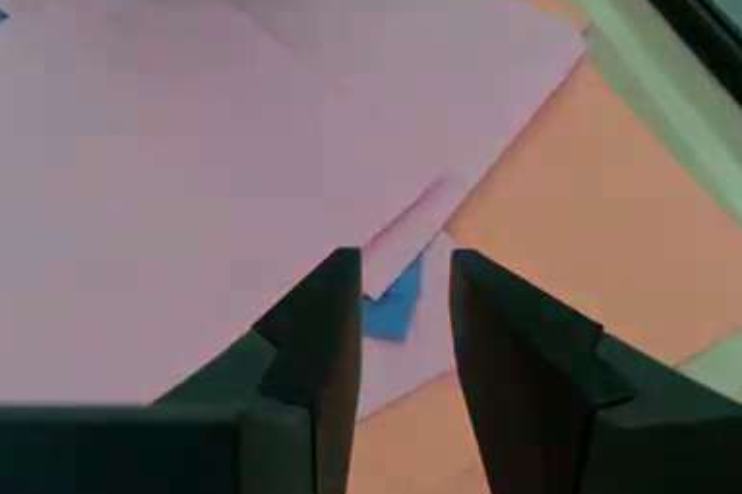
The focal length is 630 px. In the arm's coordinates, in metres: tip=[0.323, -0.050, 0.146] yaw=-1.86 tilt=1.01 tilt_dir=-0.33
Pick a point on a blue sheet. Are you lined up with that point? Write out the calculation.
Blue sheet: at (390, 310)
Going straight down, the gripper lands at: (348, 477)
Error right in the picture ≈ 0.017 m
Error up in the picture ≈ 0.068 m
Picture right, in the arm's axes = (cos(yaw), sin(yaw)) = (cos(-1.86), sin(-1.86)) = (-0.285, -0.958)
Picture up, in the arm's axes = (-sin(yaw), cos(yaw)) = (0.958, -0.285)
Move = error right · picture right + error up · picture up = 0.017 · (-0.285, -0.958) + 0.068 · (0.958, -0.285) = (0.060, -0.036) m
Target = tip + move = (0.323, -0.050) + (0.060, -0.036) = (0.383, -0.086) m
Length of the move = √(0.060² + (-0.036)²) = 0.070 m
Lined up (within 0.02 m)? 0.070 ≥ 0.02, so no
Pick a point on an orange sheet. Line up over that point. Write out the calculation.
Orange sheet: at (589, 212)
Going straight down, the gripper lands at: (348, 477)
Error right in the picture ≈ 0.122 m
Error up in the picture ≈ 0.129 m
Picture right, in the arm's axes = (cos(yaw), sin(yaw)) = (cos(-1.86), sin(-1.86)) = (-0.285, -0.958)
Picture up, in the arm's axes = (-sin(yaw), cos(yaw)) = (0.958, -0.285)
Move = error right · picture right + error up · picture up = 0.122 · (-0.285, -0.958) + 0.129 · (0.958, -0.285) = (0.089, -0.154) m
Target = tip + move = (0.323, -0.050) + (0.089, -0.154) = (0.412, -0.204) m
Length of the move = √(0.089² + (-0.154)²) = 0.178 m
Lined up before moving (within 0.02 m)? 0.178 ≥ 0.02, so no
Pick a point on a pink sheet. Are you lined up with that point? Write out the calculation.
Pink sheet: at (438, 49)
Going straight down, the gripper lands at: (348, 477)
Error right in the picture ≈ 0.050 m
Error up in the picture ≈ 0.235 m
Picture right, in the arm's axes = (cos(yaw), sin(yaw)) = (cos(-1.86), sin(-1.86)) = (-0.285, -0.958)
Picture up, in the arm's axes = (-sin(yaw), cos(yaw)) = (0.958, -0.285)
Move = error right · picture right + error up · picture up = 0.050 · (-0.285, -0.958) + 0.235 · (0.958, -0.285) = (0.211, -0.115) m
Target = tip + move = (0.323, -0.050) + (0.211, -0.115) = (0.534, -0.165) m
Length of the move = √(0.211² + (-0.115)²) = 0.240 m
Lined up (within 0.02 m)? 0.240 ≥ 0.02, so no
